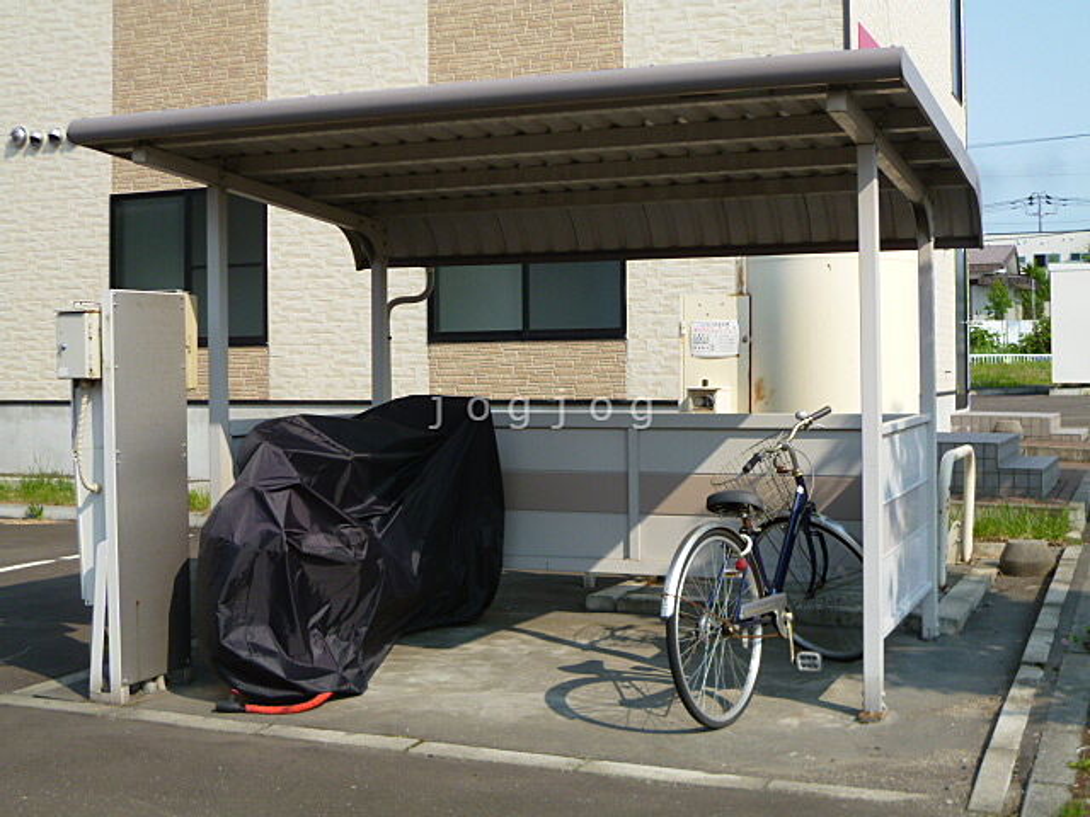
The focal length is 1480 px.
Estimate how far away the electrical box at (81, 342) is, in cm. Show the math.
Edge pixels: (77, 303), (78, 380)
Physical size ≈ 30.1 cm
Size in pixels = √((78 - 77)² + (380 - 303)²) = 77 px
Depth = focal length · physical size / size in pixels = 1480 · 30.1 / 77 = 578.5 cm
